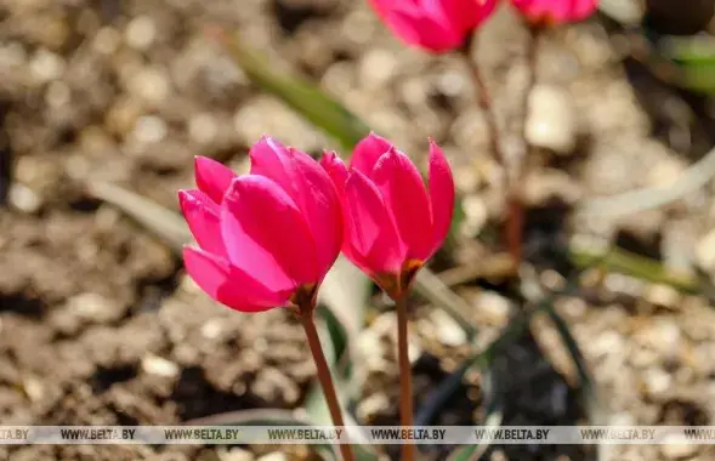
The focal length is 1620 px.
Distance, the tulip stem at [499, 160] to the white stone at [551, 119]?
roughly 2.3 inches
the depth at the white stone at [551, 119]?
The camera is 19.6 inches from the white stone at [551, 119].
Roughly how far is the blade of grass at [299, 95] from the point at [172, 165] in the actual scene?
I get 2.0 inches.
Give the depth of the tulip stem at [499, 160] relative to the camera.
Its depth is about 17.5 inches.
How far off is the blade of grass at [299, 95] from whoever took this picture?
The blade of grass at [299, 95] sits about 18.2 inches away.
